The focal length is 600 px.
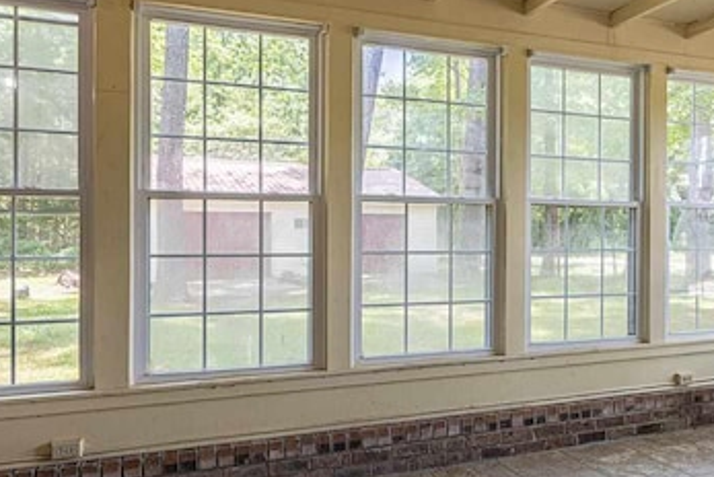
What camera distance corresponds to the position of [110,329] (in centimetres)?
322

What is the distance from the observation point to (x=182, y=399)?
3.29m

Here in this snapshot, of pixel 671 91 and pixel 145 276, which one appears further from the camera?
pixel 671 91

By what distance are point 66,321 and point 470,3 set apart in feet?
9.53

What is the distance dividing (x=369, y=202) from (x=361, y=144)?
343mm

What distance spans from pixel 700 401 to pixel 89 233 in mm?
4156

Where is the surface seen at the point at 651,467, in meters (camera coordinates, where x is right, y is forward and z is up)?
(1.78, 3.41, -1.39)

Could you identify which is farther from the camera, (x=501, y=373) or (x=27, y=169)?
(x=501, y=373)

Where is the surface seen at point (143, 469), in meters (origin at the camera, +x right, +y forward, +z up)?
(-1.07, 3.22, -1.18)

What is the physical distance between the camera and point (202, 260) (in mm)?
3404

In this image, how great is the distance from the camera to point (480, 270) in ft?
12.6

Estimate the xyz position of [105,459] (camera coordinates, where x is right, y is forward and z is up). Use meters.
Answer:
(-1.23, 3.18, -1.11)

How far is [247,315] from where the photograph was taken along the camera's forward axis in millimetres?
3448

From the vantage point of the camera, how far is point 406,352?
12.1 ft

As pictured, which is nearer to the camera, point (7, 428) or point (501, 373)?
point (7, 428)

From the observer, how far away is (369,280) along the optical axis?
3.63m

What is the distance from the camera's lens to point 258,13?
3.40m

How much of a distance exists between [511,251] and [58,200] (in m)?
2.56

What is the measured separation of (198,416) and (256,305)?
2.14 ft

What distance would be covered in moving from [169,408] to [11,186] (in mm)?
1341

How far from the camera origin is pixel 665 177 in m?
4.11
